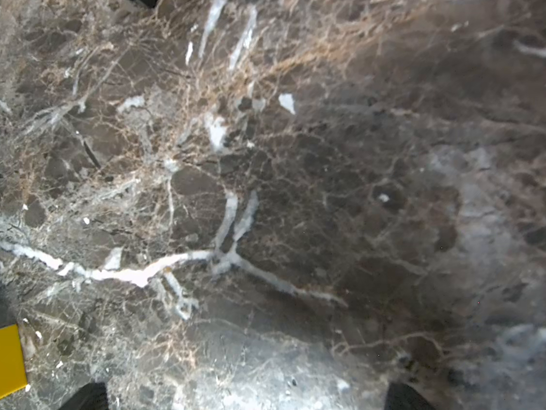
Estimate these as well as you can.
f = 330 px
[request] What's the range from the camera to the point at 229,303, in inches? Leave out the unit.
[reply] 5.2
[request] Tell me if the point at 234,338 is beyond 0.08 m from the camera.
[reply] yes
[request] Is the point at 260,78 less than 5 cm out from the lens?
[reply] no
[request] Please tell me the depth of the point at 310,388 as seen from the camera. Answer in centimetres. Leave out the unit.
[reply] 12.1
